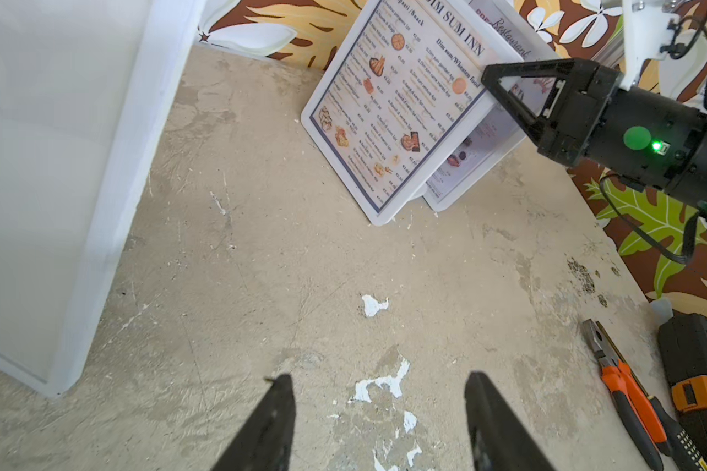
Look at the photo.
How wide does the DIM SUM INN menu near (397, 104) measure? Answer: about 215 millimeters
